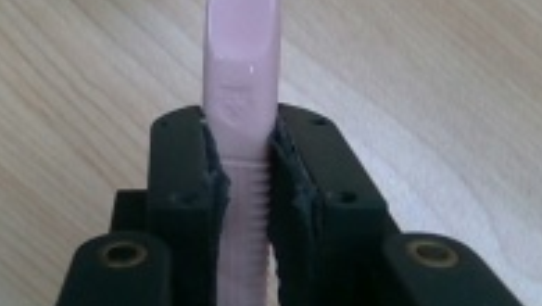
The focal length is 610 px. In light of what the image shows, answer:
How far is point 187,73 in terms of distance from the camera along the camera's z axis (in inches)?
8.01

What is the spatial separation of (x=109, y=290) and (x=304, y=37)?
157 millimetres

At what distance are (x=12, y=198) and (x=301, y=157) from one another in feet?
0.453

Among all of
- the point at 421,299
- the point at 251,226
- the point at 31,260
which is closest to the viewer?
the point at 421,299

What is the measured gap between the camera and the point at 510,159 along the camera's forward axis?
0.677 feet

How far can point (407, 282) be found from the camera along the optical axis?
7.0 cm

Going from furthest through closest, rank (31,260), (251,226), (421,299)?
1. (31,260)
2. (251,226)
3. (421,299)

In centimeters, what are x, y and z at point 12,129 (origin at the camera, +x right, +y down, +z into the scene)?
(-8.8, -0.8, 19.6)

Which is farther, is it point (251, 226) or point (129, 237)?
point (251, 226)

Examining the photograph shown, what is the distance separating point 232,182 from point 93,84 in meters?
0.120

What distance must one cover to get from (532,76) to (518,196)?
0.132 ft

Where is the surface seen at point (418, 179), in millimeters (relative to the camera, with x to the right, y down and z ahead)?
(46, 8, 203)

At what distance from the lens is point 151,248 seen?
7.1 centimetres

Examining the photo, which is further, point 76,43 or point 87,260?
point 76,43

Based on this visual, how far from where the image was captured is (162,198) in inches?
3.00

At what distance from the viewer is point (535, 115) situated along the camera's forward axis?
209 mm

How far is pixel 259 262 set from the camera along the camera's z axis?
10.2cm

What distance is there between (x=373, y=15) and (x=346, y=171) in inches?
5.42

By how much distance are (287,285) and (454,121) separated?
0.442 feet

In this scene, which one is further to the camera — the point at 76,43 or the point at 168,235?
the point at 76,43

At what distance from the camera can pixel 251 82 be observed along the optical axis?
9.5 centimetres

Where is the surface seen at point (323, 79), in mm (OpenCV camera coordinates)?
(17, -25, 206)

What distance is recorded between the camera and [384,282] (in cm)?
7.5
